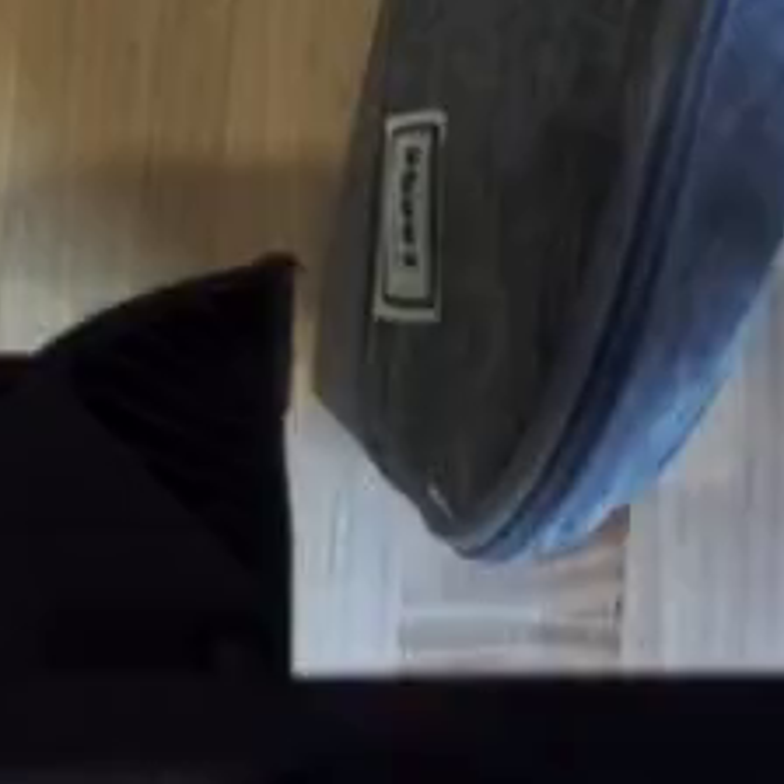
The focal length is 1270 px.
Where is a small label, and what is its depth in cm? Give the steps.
Location: (404, 306)
Endpoints: (407, 320), (411, 114)
Size in the image = sqrt((411 - 407)^2 + (320 - 114)^2) = 206 px
Physical size: about 3.9 cm
Depth = focal length * physical size / size in the image = 1270 * 3.9 / 206 = 24.0 cm
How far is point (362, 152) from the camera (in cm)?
26.3
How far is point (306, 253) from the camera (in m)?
0.276
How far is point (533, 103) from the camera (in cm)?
21.6
